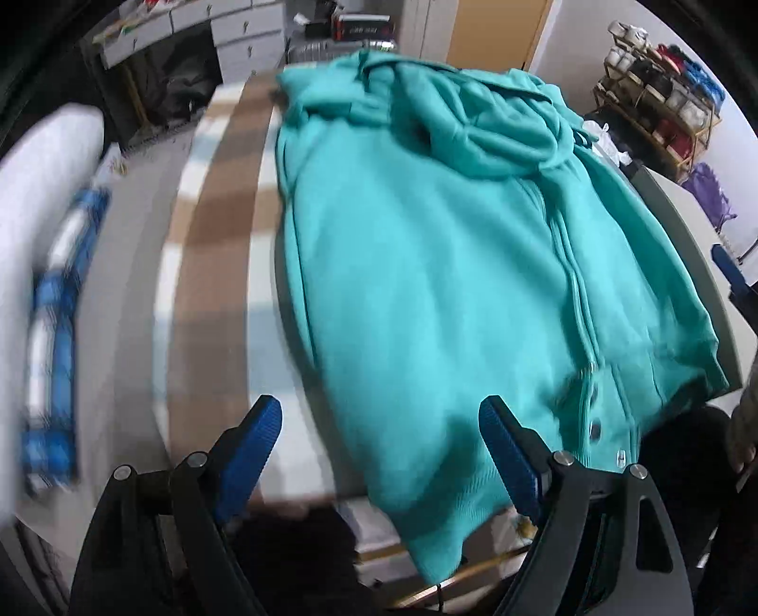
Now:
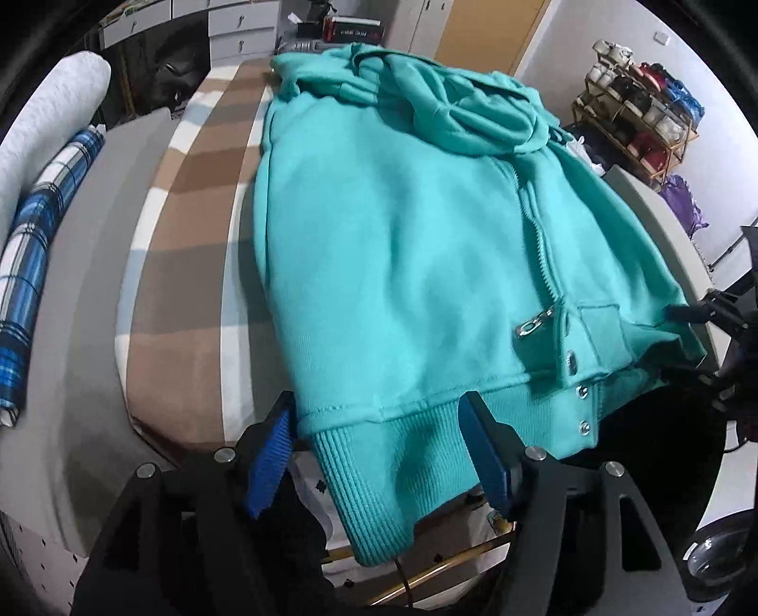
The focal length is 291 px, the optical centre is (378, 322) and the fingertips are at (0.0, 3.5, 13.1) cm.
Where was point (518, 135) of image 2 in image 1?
[542, 153]
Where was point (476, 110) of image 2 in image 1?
[496, 129]
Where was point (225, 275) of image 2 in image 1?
[250, 343]
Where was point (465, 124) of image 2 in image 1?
[486, 147]
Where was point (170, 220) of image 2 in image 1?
[189, 283]
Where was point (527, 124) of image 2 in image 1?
[550, 138]
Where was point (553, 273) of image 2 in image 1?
[587, 321]
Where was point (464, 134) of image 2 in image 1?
[486, 159]
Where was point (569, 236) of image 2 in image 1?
[601, 266]
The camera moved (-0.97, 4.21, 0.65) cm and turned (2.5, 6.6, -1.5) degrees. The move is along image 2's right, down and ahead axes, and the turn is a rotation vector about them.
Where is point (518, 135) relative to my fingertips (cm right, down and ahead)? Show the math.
In image 1: (542, 153)
Lens distortion: too large to triangulate
Depth by eye ≈ 19.6 cm
Right of the camera ≈ 12.4 cm
Down from the camera ≈ -16.5 cm
From the fingertips = (right, down, depth) − fingertips = (12.4, -16.5, 19.6) − (0.0, 3.5, 13.1) = (12.4, -20.0, 6.5) cm
Is that point where the fingertips would close? no
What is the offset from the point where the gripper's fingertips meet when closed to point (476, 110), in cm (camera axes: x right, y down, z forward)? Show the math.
In image 1: (496, 129)
Lens distortion: too large to triangulate
Depth by eye ≈ 20.0 cm
Right of the camera ≈ 8.8 cm
Down from the camera ≈ -19.1 cm
From the fingertips = (right, down, depth) − fingertips = (8.8, -19.1, 20.0) − (0.0, 3.5, 13.1) = (8.8, -22.6, 6.9) cm
Is that point where the fingertips would close? no
